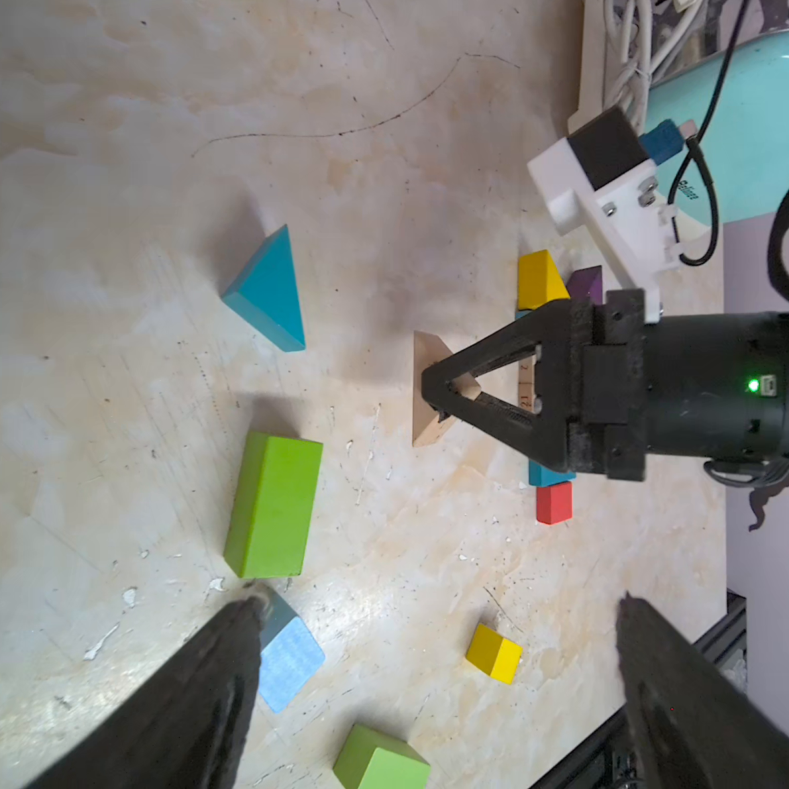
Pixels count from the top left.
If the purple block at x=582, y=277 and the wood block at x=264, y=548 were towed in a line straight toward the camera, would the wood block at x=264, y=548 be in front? yes
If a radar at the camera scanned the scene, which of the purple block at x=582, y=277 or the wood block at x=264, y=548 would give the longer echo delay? the purple block
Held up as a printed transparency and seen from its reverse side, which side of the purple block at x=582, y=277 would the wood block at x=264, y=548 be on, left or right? right
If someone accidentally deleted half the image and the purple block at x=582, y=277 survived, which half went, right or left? left
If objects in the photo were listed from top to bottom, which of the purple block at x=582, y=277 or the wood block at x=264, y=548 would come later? the wood block
